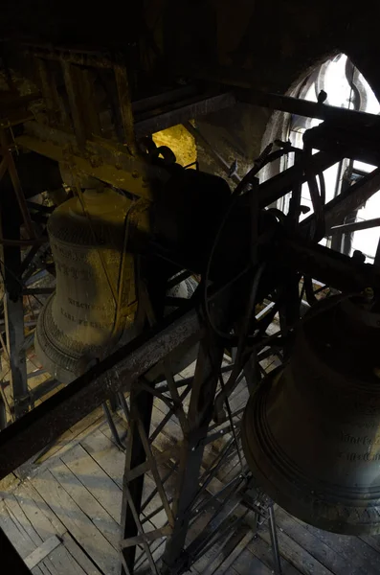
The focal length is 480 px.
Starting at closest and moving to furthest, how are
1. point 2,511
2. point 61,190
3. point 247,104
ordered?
point 61,190 → point 2,511 → point 247,104

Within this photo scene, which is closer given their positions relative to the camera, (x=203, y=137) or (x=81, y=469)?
(x=81, y=469)

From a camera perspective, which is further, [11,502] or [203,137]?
[203,137]

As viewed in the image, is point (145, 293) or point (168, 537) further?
point (168, 537)

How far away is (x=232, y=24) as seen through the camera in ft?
17.8

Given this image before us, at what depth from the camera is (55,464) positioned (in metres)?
5.31

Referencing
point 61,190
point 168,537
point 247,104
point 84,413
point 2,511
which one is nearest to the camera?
point 84,413

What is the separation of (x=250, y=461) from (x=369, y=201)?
585 centimetres

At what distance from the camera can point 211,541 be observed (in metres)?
4.34

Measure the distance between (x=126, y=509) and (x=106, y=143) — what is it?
2.53m

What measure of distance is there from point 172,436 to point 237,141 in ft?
12.7

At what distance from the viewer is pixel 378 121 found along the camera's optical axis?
2.38 meters

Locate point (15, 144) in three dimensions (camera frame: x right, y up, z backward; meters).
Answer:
(-0.87, 0.71, -2.39)

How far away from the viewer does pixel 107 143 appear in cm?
202

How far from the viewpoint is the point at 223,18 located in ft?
18.0

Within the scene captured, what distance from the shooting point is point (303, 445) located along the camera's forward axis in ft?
5.91

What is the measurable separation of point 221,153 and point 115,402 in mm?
3648

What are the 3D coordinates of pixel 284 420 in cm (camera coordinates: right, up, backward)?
(37, -51, -186)

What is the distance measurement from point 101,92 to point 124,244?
2.83 m

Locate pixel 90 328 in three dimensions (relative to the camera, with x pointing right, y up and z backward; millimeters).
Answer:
(-532, -217, -2576)

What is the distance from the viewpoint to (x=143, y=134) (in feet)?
13.1

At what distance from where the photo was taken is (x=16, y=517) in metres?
4.88

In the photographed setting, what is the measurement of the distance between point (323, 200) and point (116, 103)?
4.62 feet
